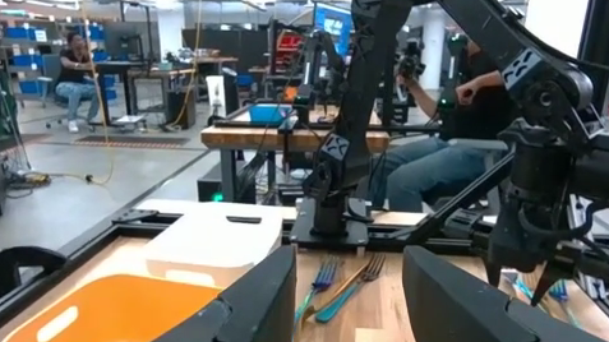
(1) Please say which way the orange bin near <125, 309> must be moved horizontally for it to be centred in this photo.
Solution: right
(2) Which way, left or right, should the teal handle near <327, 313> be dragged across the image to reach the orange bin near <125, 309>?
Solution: left
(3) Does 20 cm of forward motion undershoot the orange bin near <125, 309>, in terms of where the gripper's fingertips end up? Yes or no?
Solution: yes
